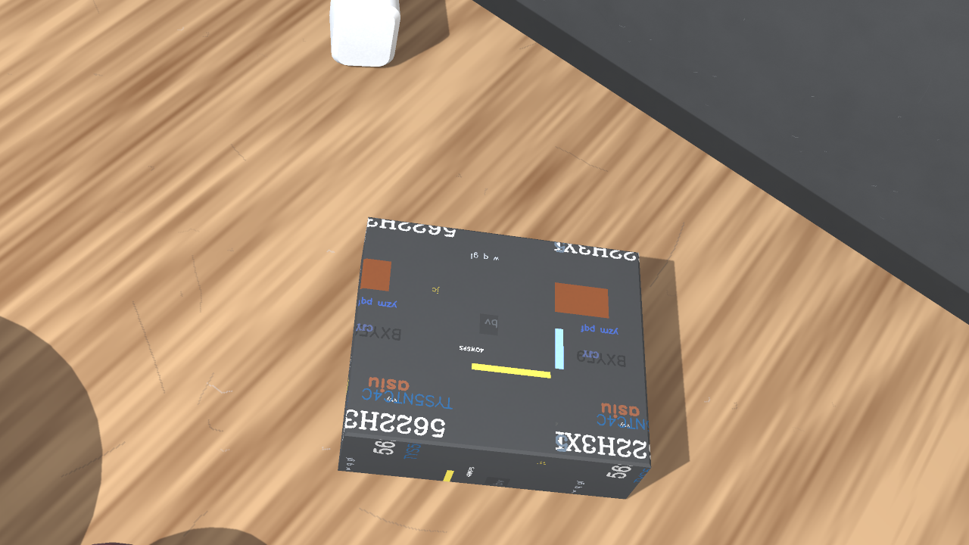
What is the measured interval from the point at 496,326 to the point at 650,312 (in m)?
0.070

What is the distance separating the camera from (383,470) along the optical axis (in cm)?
31.9

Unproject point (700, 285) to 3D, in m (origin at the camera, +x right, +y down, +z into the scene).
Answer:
(0.076, 0.005, 0.382)

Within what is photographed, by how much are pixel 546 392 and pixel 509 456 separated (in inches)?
0.89

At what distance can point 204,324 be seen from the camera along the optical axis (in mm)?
339

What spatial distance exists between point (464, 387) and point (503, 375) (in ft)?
0.042

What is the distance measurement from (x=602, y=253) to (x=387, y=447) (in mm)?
95

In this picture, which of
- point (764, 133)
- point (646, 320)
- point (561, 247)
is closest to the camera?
point (561, 247)

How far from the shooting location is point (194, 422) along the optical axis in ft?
1.052

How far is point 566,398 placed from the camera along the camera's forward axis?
1.041ft

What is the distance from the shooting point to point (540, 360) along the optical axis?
1.058 feet

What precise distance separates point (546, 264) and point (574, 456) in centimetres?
6.5

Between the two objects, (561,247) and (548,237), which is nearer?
(561,247)

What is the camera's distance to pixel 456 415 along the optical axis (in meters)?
0.308

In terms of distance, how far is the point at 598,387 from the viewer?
1.054 feet

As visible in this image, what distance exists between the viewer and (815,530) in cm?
33.9

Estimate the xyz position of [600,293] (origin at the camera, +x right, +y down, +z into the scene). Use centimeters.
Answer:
(3.6, 0.7, 34.0)

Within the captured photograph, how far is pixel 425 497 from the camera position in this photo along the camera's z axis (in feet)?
1.055

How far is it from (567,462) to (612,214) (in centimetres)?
11.4

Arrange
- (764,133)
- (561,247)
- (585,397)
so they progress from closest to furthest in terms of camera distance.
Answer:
1. (585,397)
2. (561,247)
3. (764,133)

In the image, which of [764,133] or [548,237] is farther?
[764,133]

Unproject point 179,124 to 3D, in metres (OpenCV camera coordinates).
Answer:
(-0.106, -0.052, 0.378)

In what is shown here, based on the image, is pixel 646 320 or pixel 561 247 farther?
pixel 646 320
